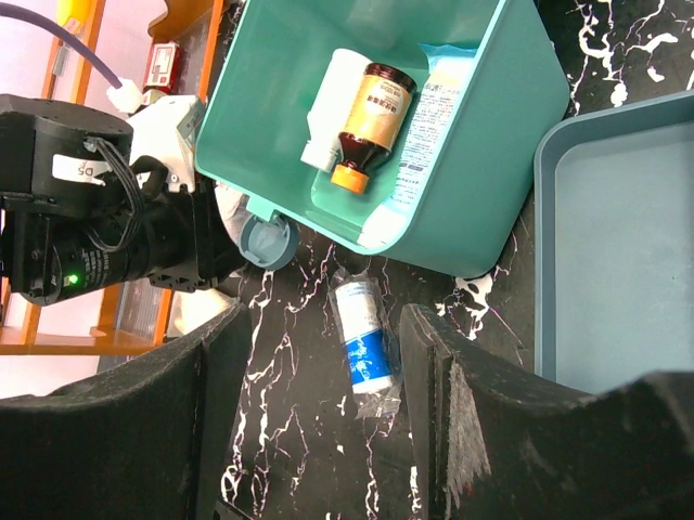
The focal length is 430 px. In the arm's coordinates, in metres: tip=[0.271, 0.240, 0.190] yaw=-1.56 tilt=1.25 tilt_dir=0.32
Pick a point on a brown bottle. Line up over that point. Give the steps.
Brown bottle: pixel (384, 96)
Spot straight below the gripper: (508, 339)
Error right in the picture ≈ -0.060 m
Error up in the picture ≈ 0.184 m
Picture right, in the arm's axes = (cos(yaw), sin(yaw)) = (cos(-1.56), sin(-1.56)) = (0.011, -1.000)
Picture up, in the arm's axes = (-sin(yaw), cos(yaw)) = (1.000, 0.011)
Move = error right × picture right + error up × picture up = -0.060 × (0.011, -1.000) + 0.184 × (1.000, 0.011) = (0.183, 0.062) m
New position = tip + move = (0.271, 0.240) + (0.183, 0.062) = (0.454, 0.302) m
Length of the move = √(0.183² + 0.062²) = 0.193 m
Lined up before moving (within 0.02 m)? 0.193 ≥ 0.02, so no
